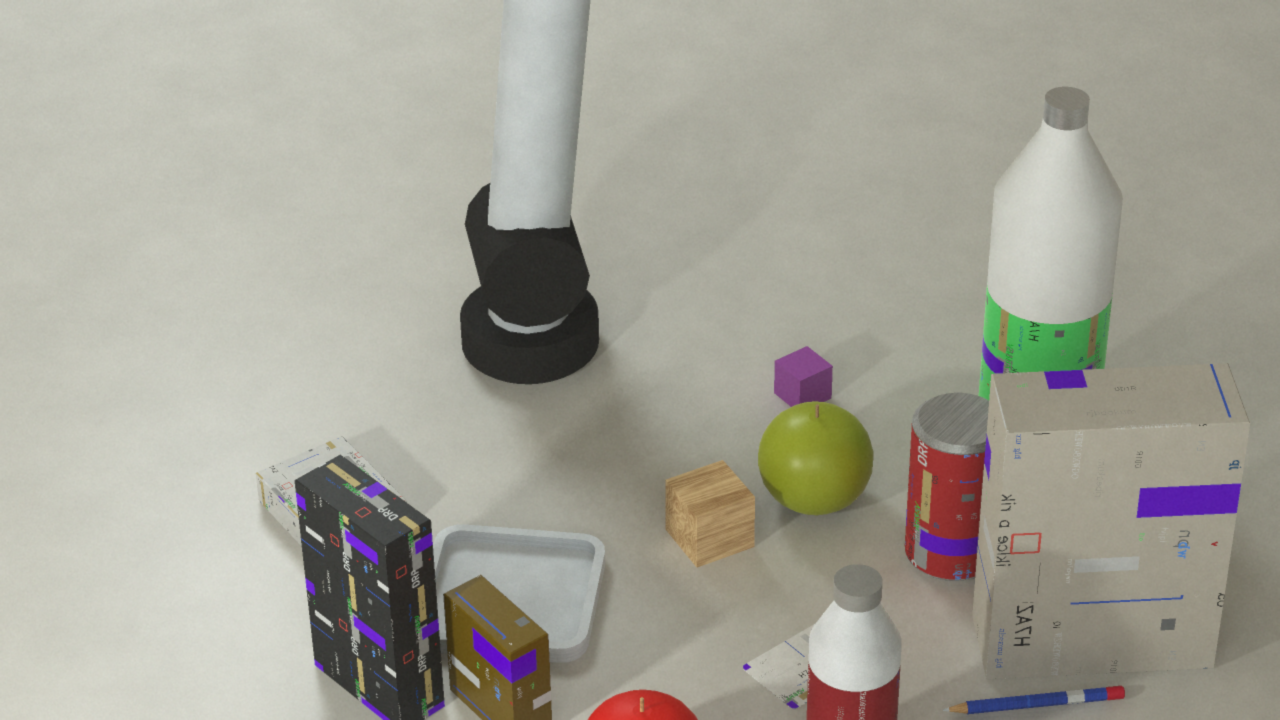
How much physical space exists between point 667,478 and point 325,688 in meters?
0.32

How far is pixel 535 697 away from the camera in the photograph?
186.2 centimetres

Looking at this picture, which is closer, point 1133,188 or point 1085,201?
point 1085,201

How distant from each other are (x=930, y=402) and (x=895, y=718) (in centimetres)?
25.2

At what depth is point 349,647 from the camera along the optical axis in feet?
6.21

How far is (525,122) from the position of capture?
6.800 ft

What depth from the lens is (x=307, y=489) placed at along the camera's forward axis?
1837 mm

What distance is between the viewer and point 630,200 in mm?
2387

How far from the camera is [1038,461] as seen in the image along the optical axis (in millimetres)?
1812

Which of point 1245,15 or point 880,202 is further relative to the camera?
point 1245,15

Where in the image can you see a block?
(803, 377)

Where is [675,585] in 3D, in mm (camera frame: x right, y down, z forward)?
(25, 158, 2005)

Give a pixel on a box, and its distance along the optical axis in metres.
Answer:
(371, 591), 1.832 metres

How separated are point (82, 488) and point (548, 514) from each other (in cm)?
34.4

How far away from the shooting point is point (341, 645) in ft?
6.23

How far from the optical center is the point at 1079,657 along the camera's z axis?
1918 millimetres

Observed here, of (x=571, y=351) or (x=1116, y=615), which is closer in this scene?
(x=1116, y=615)

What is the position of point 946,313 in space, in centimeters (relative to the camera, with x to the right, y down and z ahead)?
(24.1, -3.7, 225.6)

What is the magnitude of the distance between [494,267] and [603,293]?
17.8cm
